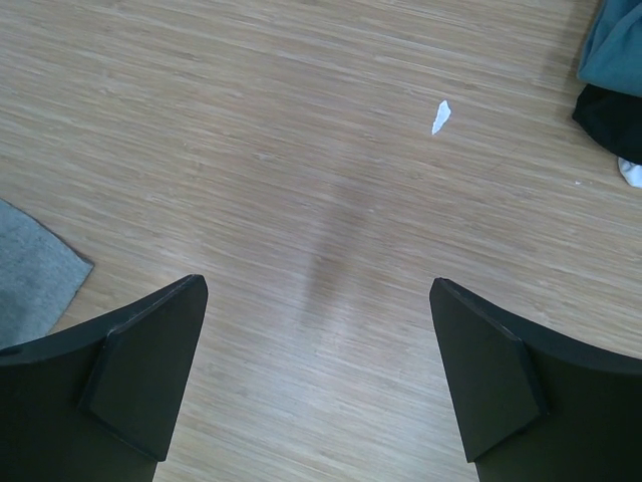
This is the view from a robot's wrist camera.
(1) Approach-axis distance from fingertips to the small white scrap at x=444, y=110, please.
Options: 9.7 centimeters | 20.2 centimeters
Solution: 20.2 centimeters
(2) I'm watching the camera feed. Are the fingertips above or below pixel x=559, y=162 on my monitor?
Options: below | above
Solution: below
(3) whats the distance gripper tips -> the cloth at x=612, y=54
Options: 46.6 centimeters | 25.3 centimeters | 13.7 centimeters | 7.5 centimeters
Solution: 25.3 centimeters
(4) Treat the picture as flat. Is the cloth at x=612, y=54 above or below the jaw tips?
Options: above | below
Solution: above
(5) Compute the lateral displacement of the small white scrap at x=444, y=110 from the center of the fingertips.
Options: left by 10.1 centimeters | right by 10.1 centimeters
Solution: right by 10.1 centimeters
